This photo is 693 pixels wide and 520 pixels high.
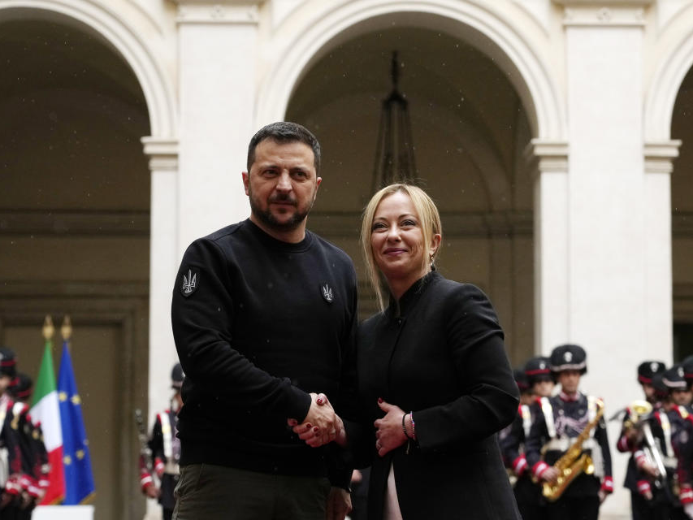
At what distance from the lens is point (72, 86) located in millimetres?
19656

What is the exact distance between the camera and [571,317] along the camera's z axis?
14.1 m

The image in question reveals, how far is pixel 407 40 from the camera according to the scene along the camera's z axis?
59.1 feet

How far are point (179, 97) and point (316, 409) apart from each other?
10.5 m

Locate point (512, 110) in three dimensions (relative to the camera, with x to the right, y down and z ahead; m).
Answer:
(2.37, -2.13, 19.51)

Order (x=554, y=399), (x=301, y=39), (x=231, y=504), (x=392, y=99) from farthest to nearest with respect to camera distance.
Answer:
(x=392, y=99)
(x=301, y=39)
(x=554, y=399)
(x=231, y=504)

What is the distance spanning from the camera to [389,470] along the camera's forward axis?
14.0 ft

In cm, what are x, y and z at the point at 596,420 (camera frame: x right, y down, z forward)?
(222, 142, 1207)

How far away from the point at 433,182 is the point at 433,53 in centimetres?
241

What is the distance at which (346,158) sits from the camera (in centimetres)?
2020

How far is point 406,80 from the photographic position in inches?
772

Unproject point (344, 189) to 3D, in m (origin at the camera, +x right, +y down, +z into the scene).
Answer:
(-0.04, -1.04, 20.17)

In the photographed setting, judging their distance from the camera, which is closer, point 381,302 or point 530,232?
point 381,302

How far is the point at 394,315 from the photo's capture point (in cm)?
442

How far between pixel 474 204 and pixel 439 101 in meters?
1.61

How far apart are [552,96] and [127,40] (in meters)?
4.53

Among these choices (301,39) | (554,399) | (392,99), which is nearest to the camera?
(554,399)

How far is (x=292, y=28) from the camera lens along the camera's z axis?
47.7ft

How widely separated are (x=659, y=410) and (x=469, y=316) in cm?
895

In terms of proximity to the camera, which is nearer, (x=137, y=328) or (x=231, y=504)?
(x=231, y=504)

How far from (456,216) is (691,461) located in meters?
9.18

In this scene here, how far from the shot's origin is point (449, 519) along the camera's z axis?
13.5 ft

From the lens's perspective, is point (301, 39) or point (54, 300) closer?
point (301, 39)
